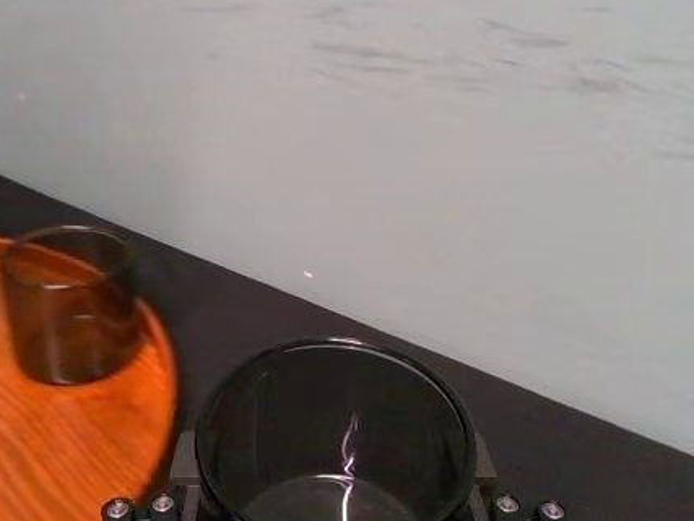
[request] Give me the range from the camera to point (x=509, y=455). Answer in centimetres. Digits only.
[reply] 32.4
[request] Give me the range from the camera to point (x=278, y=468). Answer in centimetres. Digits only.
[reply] 19.0
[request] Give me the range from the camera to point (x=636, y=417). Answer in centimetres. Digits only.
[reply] 35.9
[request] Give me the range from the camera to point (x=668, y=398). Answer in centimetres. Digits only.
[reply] 34.6
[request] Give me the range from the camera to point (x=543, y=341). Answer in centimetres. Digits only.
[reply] 37.0
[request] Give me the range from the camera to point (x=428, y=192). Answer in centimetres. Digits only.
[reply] 37.3
